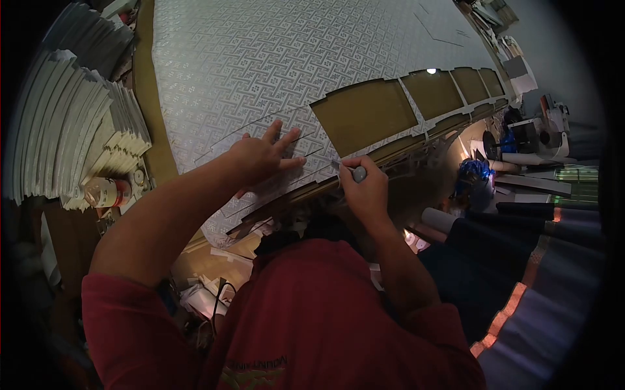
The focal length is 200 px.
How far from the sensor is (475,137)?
65.97 inches

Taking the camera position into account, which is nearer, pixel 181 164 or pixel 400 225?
pixel 181 164

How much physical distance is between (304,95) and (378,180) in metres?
0.25

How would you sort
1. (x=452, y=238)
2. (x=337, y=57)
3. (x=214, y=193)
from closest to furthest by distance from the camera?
(x=214, y=193) < (x=337, y=57) < (x=452, y=238)

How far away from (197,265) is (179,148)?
3.880 ft

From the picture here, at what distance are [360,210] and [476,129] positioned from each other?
248.4 cm

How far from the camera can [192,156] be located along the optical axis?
380 millimetres

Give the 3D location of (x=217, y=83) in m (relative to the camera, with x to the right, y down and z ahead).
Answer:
(-0.215, -0.251, 0.385)

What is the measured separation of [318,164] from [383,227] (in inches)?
7.48

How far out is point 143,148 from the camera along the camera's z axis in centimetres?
33.8

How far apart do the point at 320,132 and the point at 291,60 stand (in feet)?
0.66

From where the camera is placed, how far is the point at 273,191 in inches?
15.94

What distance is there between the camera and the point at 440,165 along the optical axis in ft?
4.64

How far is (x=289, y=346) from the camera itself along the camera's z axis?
17.0 centimetres

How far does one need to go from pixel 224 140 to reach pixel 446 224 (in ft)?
5.45

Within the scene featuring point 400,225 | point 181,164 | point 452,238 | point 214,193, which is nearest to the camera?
point 214,193

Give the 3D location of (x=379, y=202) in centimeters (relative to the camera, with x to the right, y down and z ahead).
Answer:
(11.5, 2.1, 31.5)

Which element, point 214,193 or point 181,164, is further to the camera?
point 181,164

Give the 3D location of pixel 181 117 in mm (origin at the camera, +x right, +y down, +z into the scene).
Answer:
(-297, -169, 373)

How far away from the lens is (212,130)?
387mm

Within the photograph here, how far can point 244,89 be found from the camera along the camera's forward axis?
39.4 cm

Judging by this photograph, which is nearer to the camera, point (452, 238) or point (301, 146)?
point (301, 146)

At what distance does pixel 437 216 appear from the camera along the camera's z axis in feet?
4.79
